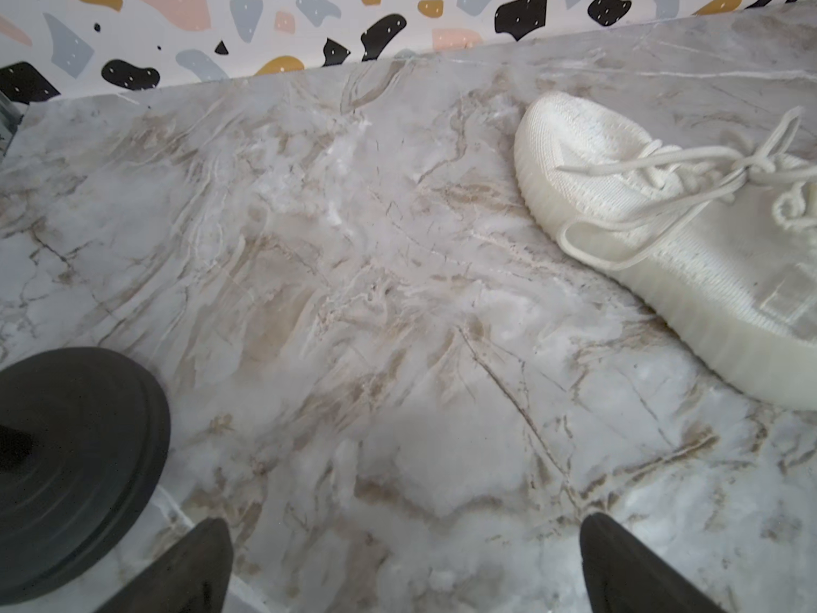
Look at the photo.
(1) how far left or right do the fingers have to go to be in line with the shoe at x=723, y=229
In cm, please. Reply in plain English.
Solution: For the shoe at x=723, y=229: 16.0 centimetres to the right.
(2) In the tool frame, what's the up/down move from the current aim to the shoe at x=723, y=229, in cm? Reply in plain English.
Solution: Roughly 4.8 centimetres up.
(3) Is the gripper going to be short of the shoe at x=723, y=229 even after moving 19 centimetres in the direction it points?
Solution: no
